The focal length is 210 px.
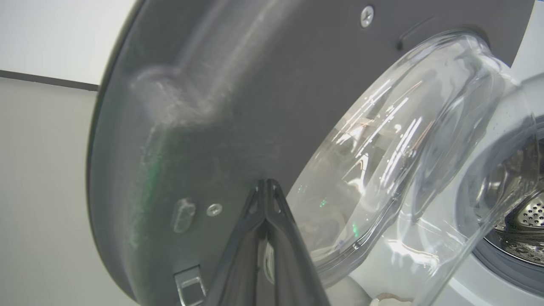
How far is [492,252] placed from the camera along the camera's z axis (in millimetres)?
340

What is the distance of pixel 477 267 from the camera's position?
1.172 ft

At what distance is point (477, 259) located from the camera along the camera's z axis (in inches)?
13.97
